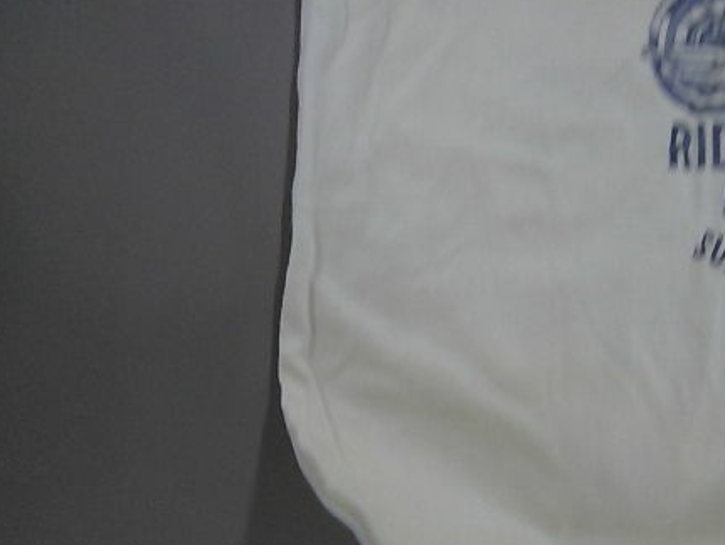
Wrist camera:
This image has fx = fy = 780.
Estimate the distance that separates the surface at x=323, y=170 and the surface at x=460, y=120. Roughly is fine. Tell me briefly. Around 3 inches.
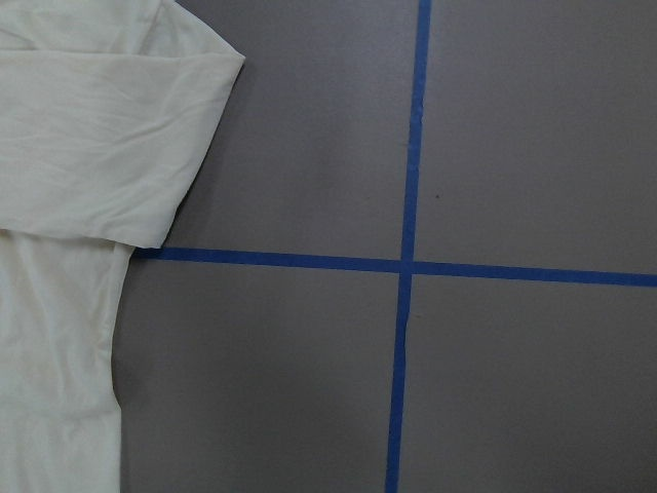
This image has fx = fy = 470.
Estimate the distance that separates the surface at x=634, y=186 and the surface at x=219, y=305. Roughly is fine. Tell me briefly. Around 14 inches.
